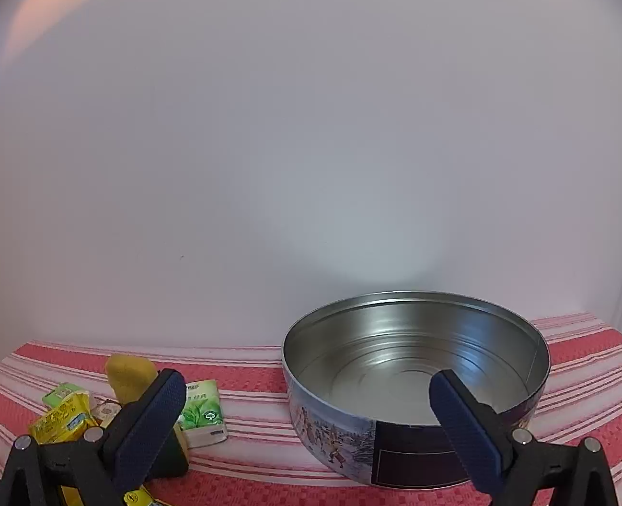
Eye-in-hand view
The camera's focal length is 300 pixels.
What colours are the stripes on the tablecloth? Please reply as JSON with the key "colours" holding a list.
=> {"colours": ["red", "white"]}
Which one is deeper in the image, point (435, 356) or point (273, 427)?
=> point (435, 356)
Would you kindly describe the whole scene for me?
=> A table with a patterned cloth stands against a plain, pale wall. A large, empty round metal container sits towards the right, and a cluster of small items, including yellow packaging and a small green and white packet, lies at the left. Two dark gripper fingers reach in from the bottom of the view.
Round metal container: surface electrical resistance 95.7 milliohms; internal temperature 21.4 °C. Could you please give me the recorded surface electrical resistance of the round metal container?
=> 95.7 milliohms
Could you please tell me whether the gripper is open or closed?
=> The gripper is open, with its two fingers spread wide apart.
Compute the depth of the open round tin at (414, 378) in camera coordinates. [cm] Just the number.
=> 26.9
